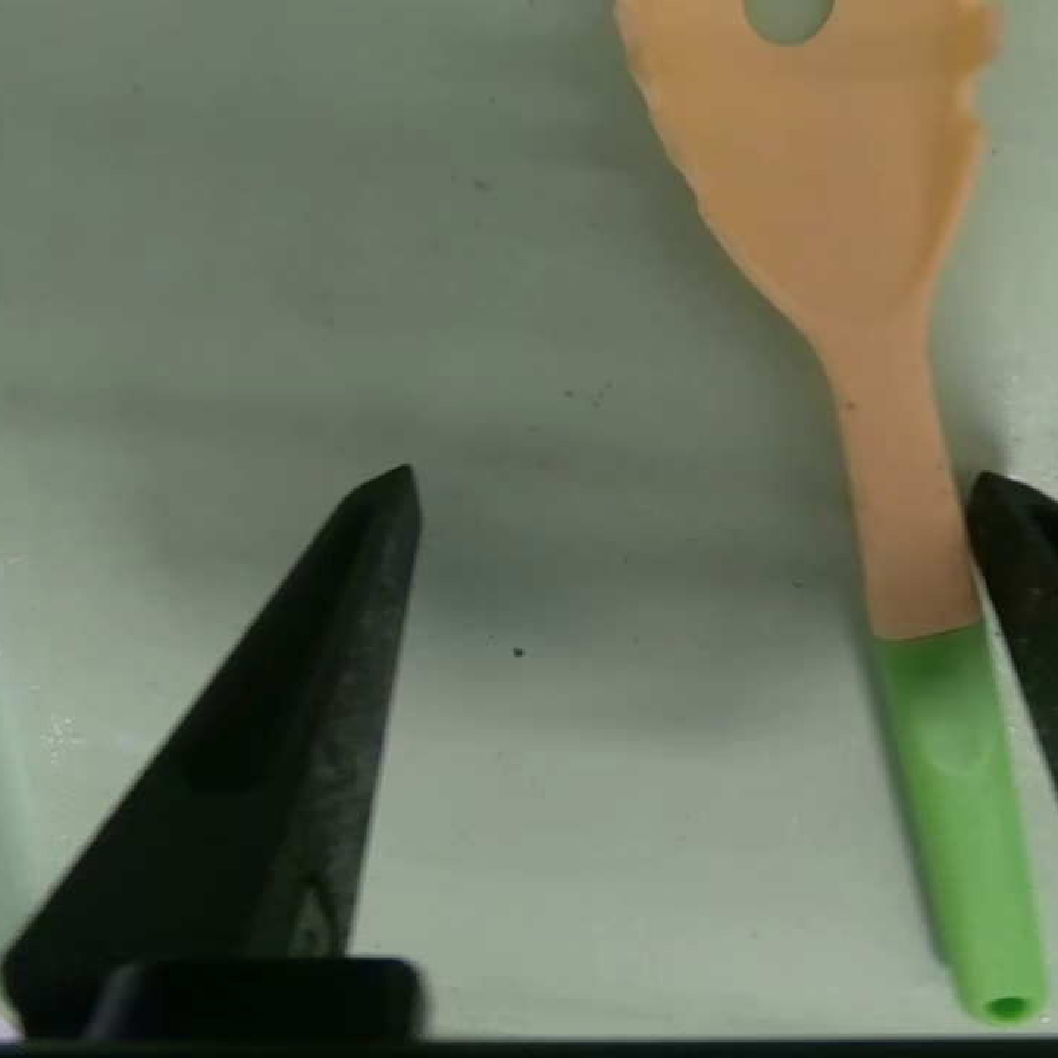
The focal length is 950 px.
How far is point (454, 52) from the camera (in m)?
0.107
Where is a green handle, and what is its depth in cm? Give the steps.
Location: (939, 670)
Edge pixels: (912, 838), (1018, 819)
Apparent size = √((1018 - 912)² + (838 - 819)²) = 108 px
Real size ≈ 1.5 cm
Depth = focal length · real size / apparent size = 950 · 1.5 / 108 = 13.2 cm
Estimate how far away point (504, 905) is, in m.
0.156
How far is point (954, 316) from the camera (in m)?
0.116
